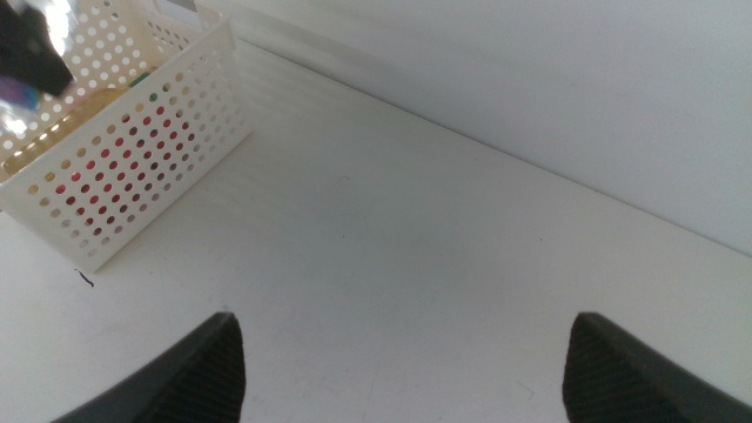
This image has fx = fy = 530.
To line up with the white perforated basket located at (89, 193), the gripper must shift left.
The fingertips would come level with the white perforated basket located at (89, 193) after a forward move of 32.2 cm.
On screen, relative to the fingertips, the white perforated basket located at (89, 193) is higher.
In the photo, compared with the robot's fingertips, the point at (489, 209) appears higher.
